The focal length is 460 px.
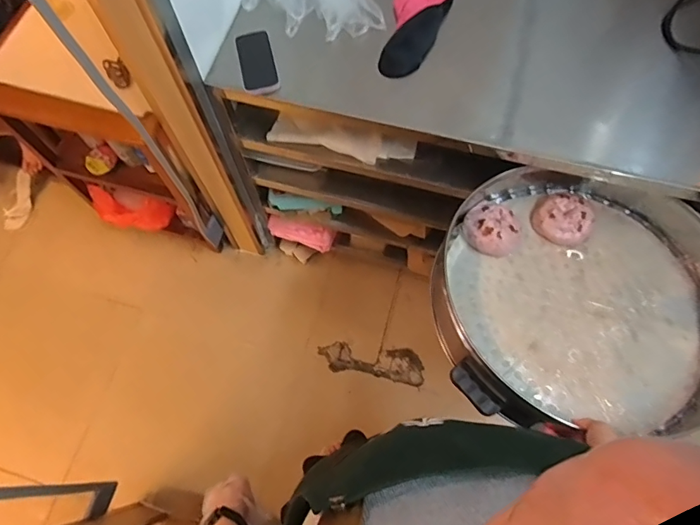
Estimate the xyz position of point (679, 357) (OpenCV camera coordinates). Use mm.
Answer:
(574, 167, 840)

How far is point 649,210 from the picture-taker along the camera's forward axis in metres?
0.959

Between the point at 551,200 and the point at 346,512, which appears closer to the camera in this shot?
the point at 346,512

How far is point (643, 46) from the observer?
3.239 feet

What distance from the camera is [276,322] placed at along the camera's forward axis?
1609 mm

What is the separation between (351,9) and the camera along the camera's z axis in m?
0.982

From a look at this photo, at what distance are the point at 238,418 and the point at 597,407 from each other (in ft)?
3.634

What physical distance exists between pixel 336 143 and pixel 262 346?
2.755 feet

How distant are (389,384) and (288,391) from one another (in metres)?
0.338

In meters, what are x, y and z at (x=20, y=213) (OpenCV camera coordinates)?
(-1.340, -0.199, 1.783)

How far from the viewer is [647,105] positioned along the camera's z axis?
1.007 m

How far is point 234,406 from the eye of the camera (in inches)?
60.41

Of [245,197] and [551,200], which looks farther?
[245,197]

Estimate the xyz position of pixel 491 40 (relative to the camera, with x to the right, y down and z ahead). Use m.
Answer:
(0.321, -0.511, 1.076)

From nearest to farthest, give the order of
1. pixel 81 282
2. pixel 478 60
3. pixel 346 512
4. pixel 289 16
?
pixel 346 512
pixel 289 16
pixel 478 60
pixel 81 282

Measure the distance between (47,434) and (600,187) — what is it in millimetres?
1790

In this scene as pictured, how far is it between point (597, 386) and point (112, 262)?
166.3 cm

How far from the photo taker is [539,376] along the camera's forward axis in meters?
0.836

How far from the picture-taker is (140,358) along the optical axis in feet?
5.350

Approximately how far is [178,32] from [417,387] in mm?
1216

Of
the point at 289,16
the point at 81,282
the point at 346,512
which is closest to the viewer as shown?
the point at 346,512

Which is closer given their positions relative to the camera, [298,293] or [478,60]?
[478,60]

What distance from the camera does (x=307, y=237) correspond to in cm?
153.3
